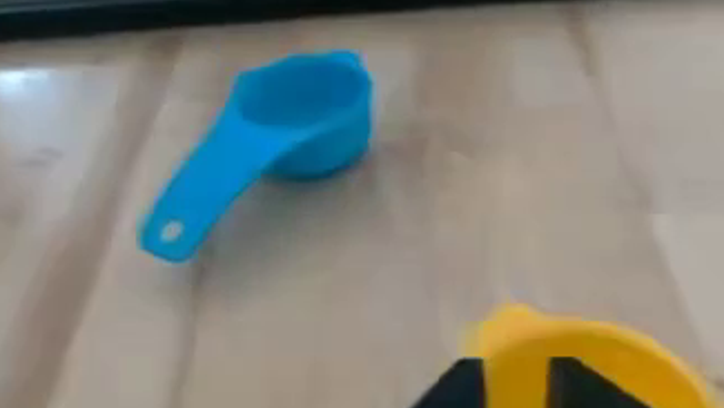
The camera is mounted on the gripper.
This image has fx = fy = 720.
[request] Camera-to-spot at pixel x=125, y=406 range? Answer in a sentence.
[reply] The range from the camera to the spot at pixel x=125, y=406 is 0.26 meters.
[request] Checking: how far is the spot at pixel x=348, y=45 from the spot at pixel x=330, y=368? Answer in a sentence.
[reply] Between the spot at pixel x=348, y=45 and the spot at pixel x=330, y=368, the distance is 0.23 meters.
[request] camera distance: the spot at pixel x=553, y=90 less than the spot at pixel x=130, y=21? Reply YES or NO.
[reply] YES
[request] Which one's nearer, the spot at pixel x=183, y=331 or the spot at pixel x=348, y=45? Answer in a sentence.
[reply] In the comparison between the spot at pixel x=183, y=331 and the spot at pixel x=348, y=45, the closer to the camera is the spot at pixel x=183, y=331.
[request] Depth of the spot at pixel x=330, y=368 from the viewer? Answer in a sentence.
[reply] The image puts the spot at pixel x=330, y=368 at a depth of 0.26 meters.
[request] The spot at pixel x=130, y=21 and the spot at pixel x=384, y=355: distance? Answer in a sentence.
[reply] Measured in 3D, the distance from the spot at pixel x=130, y=21 to the spot at pixel x=384, y=355 is 0.31 meters.
